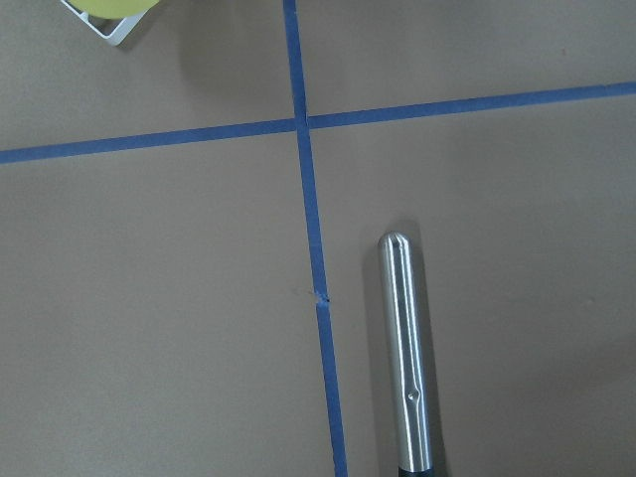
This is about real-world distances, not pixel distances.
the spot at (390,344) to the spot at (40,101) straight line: 32.6 centimeters
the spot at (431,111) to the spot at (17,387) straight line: 38.5 centimeters
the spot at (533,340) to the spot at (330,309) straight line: 15.9 centimeters
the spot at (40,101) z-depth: 35.4 centimeters
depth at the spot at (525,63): 35.5 centimeters
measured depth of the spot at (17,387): 35.7 centimeters
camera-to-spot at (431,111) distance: 35.5 centimeters
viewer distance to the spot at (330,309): 35.7 centimeters
